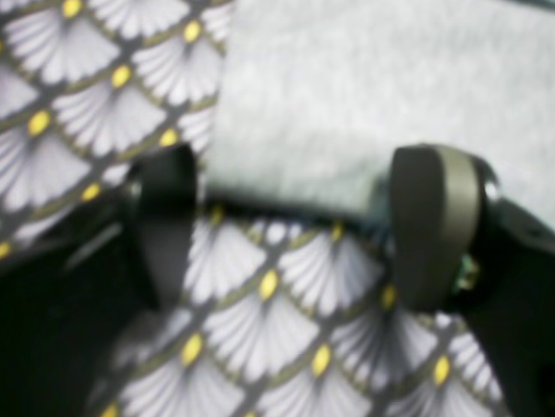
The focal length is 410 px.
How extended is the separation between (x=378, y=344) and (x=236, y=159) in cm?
6.9

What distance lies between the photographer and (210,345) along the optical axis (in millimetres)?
117

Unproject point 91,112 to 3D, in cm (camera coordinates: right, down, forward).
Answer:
(-5.7, -3.0, 12.7)

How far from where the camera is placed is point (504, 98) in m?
0.137

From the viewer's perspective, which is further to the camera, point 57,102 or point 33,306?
point 57,102

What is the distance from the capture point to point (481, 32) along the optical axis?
5.53 inches

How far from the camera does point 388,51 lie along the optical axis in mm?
137

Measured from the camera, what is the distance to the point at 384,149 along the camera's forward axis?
0.127m

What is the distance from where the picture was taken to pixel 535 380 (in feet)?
0.227

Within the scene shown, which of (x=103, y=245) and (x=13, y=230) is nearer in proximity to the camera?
(x=103, y=245)

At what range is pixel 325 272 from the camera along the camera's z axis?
12.3 centimetres

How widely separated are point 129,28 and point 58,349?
0.344ft

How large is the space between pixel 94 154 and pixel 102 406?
0.231 ft

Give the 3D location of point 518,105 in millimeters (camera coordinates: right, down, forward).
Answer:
(84, -36, 137)

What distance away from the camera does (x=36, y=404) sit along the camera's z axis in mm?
66

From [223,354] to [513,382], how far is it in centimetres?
7.3

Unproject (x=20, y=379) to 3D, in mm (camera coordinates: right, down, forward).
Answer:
(-38, 25, 63)

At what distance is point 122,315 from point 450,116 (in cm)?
11.5

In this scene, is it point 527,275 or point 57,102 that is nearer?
point 527,275

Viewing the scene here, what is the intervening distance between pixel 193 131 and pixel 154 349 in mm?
65

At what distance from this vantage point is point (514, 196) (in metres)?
0.130
